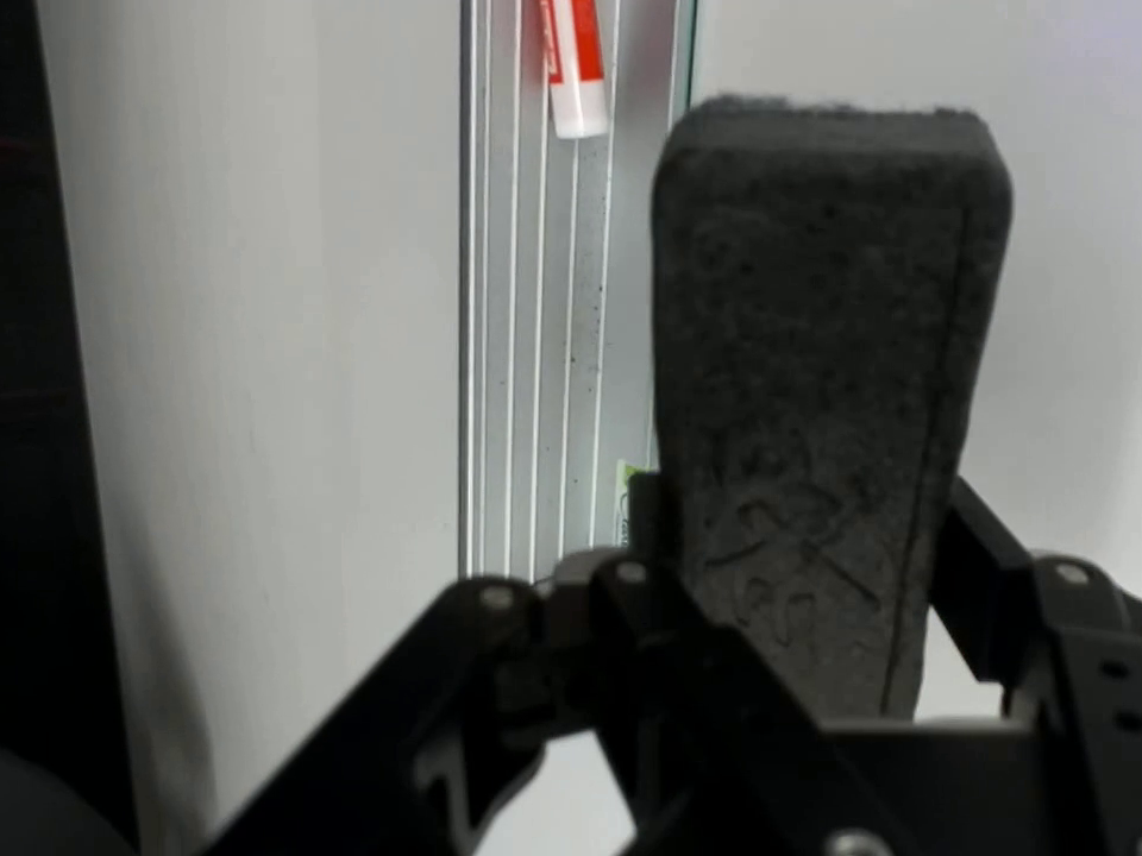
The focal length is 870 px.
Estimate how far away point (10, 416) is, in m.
1.104
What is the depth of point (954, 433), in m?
0.133
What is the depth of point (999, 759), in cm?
9.1
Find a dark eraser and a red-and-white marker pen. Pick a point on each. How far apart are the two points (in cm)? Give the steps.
Dark eraser: at (830, 209), depth ≈ 11.7 cm
Red-and-white marker pen: at (576, 81), depth ≈ 28.8 cm
Difference in the image plane ≈ 9.7 cm
Depth difference = 28.8 − 11.7 = 17.1 cm
Distance = √(difference in the image plane² + depth difference²) = √(9.7² + 17.1²) = 19.7 cm
